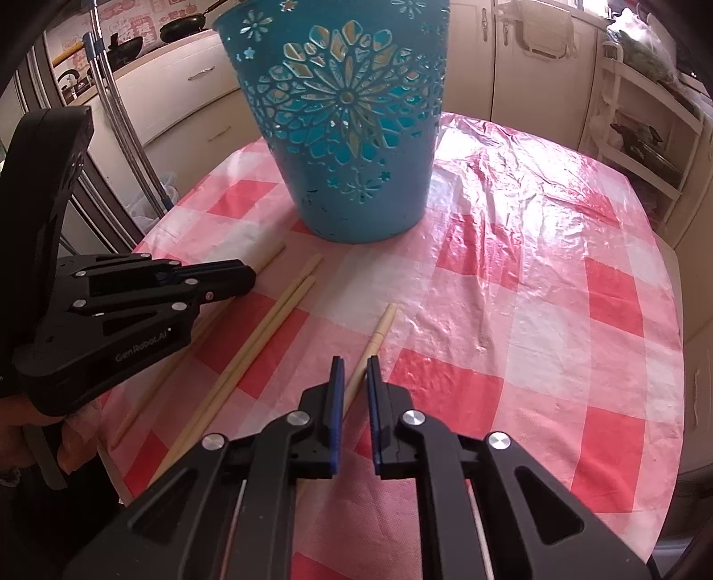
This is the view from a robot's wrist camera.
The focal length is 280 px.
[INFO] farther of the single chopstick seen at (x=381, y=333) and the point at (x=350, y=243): the point at (x=350, y=243)
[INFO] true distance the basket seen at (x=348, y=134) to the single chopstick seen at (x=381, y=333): 10.0 centimeters
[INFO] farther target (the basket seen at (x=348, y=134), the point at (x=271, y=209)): the point at (x=271, y=209)
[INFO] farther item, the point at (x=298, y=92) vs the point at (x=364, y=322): the point at (x=364, y=322)
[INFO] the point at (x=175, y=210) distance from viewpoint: 24.7 centimeters
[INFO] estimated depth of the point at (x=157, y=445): 11.2 centimeters
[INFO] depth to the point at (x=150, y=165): 44.1 centimeters
